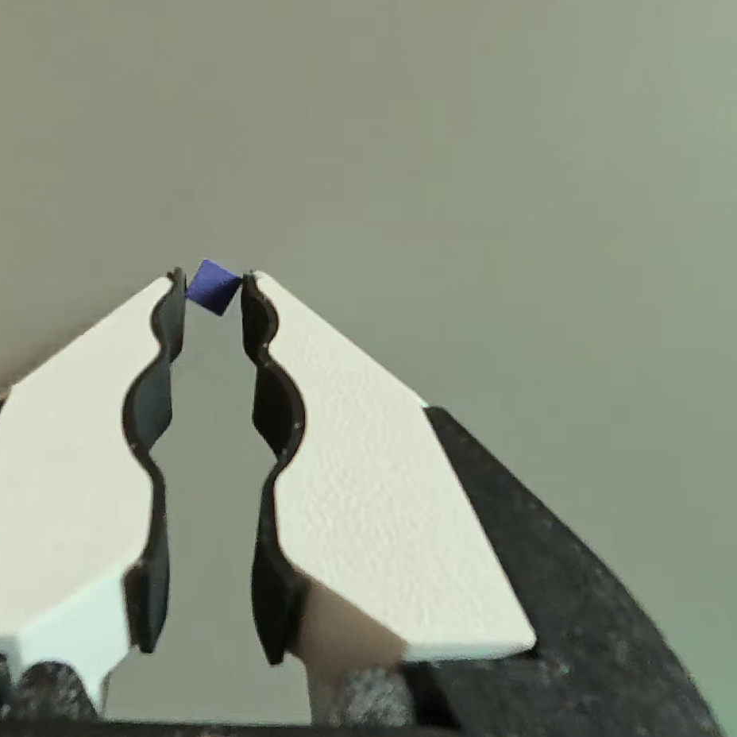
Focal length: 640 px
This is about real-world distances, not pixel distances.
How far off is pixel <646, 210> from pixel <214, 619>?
6.2 inches
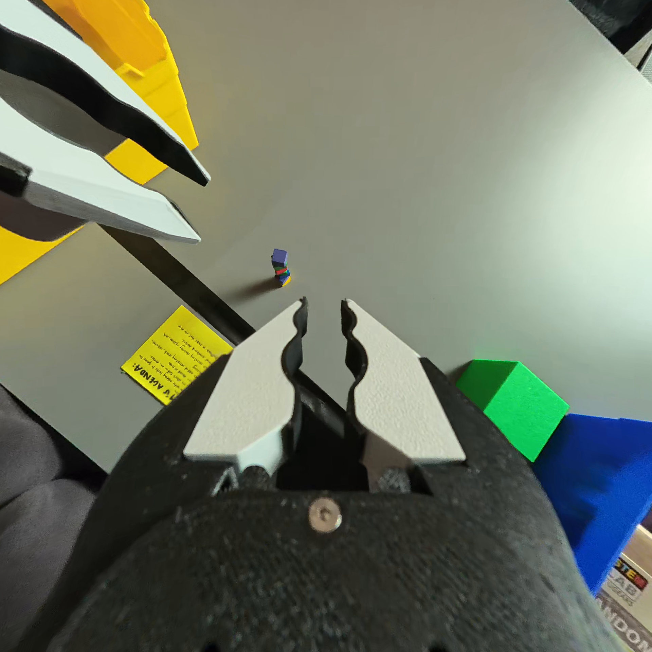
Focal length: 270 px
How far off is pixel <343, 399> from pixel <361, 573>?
9.3 inches
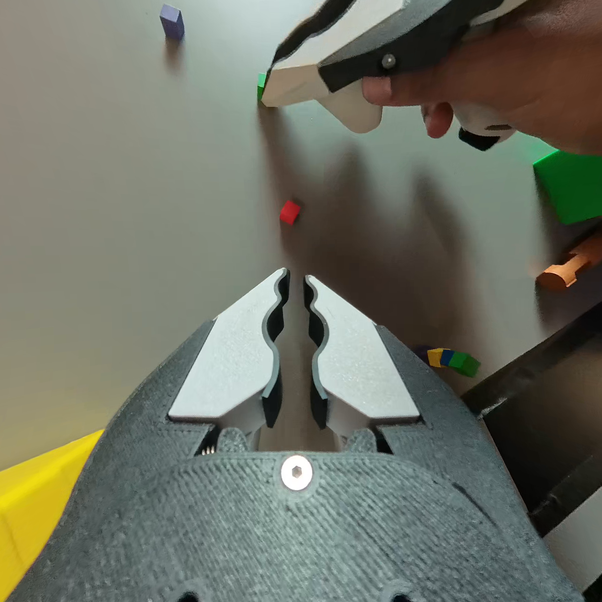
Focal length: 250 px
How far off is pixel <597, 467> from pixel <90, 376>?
14.8 inches
